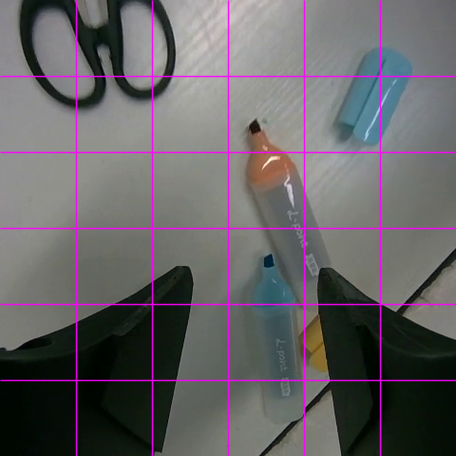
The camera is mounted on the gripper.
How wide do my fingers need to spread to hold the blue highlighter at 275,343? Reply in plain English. Close to 23 millimetres.
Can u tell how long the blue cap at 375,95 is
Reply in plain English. It's 44 millimetres long.
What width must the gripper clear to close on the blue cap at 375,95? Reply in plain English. About 24 millimetres.
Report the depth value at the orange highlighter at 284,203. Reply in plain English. It's about 180 millimetres away.
